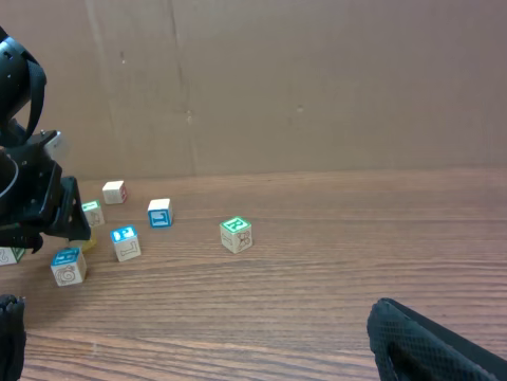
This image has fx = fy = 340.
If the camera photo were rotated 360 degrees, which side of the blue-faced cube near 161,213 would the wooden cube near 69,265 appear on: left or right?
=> Left.
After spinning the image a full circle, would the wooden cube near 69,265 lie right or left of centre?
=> Left.
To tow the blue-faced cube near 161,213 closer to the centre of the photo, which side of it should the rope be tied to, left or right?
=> Right.
